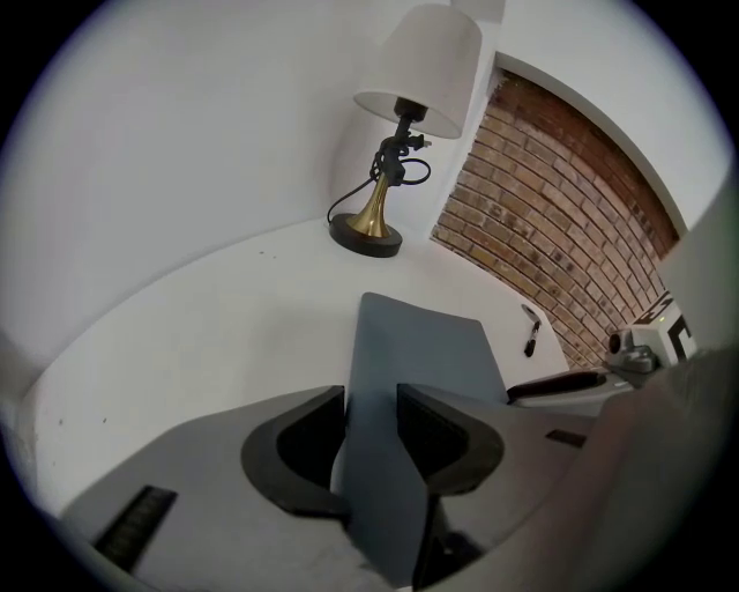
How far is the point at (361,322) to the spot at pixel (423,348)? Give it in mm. 57 millimetres
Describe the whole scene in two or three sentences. A gripper with dark fingers reaches over a white surface where a flat grey-blue rectangular item lies. Behind it stands a lamp with a white shade, a gold and black base and a dark cord wrapped around its stem. The walls are white, with a section of brick on the right.
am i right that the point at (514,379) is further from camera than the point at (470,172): no
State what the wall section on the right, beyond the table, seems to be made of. Reddish-brown bricks
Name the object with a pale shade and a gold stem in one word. Lamp
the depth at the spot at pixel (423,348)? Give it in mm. 138 millimetres
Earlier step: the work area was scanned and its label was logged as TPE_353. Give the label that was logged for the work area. TPE_353
